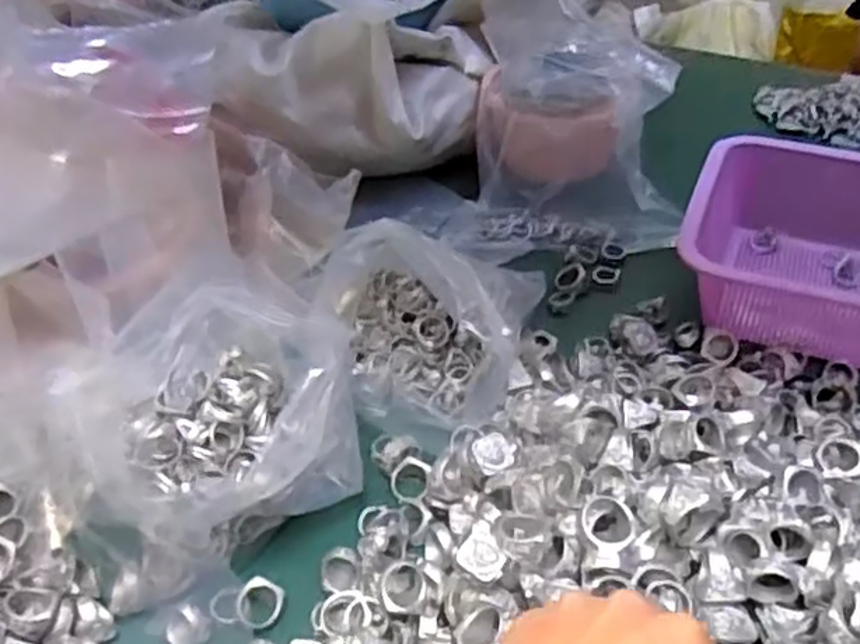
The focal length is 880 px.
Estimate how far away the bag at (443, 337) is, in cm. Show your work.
Endpoints: (316, 289), (513, 364)
True size ≈ 14.4 cm
Apparent size = √((513 - 316)² + (364 - 289)²) = 211 px
Distance from the camera = focal length · true size / apparent size = 880 · 14.4 / 211 = 60.1 cm
